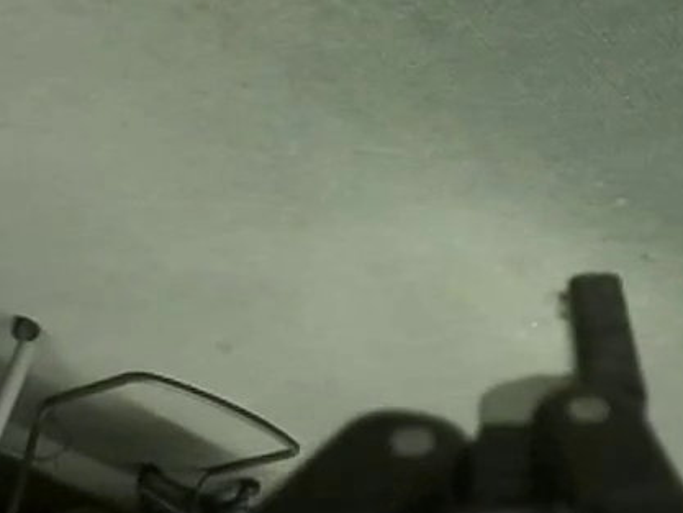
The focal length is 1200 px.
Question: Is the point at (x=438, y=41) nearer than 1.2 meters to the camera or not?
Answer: no

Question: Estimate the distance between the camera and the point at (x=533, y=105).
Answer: 2.04 meters

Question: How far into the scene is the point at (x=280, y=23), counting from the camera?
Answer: 2.03 meters

